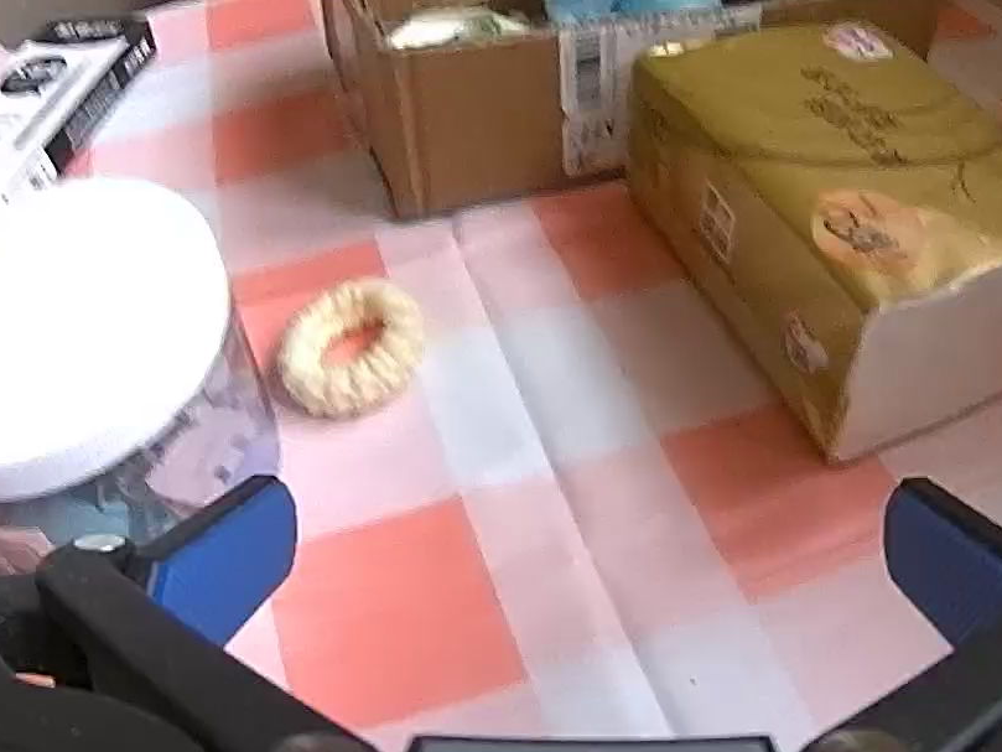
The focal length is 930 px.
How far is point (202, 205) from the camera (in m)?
0.333
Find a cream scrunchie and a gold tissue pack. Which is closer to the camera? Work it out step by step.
Cream scrunchie: at (351, 347), depth ≈ 27.7 cm
Gold tissue pack: at (862, 205), depth ≈ 23.2 cm
Comparison: 23.2 < 27.7
Closer: gold tissue pack
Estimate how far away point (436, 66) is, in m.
0.279
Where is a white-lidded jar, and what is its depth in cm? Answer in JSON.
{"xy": [45, 328], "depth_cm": 18.7}
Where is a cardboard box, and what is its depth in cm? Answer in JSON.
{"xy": [478, 105], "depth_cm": 29.6}
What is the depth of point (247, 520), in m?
0.119
